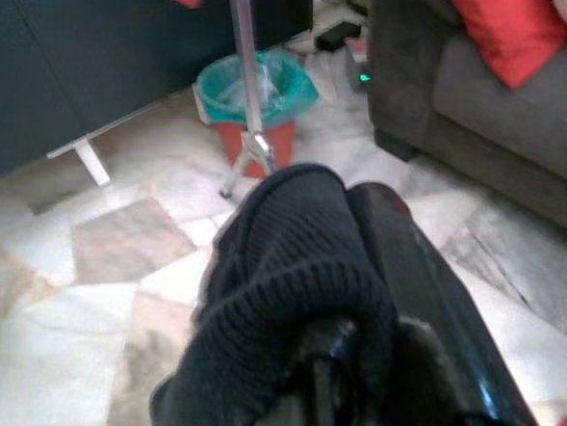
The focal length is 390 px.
* **pixel (241, 13) depth from viewpoint:** 58 centimeters
* **depth at pixel (290, 88):** 96 centimeters
* **measured depth of pixel (505, 281):** 86 centimeters
* **pixel (545, 173) z-depth:** 80 centimeters
* **pixel (290, 88) to pixel (545, 173) dist:** 59 centimeters
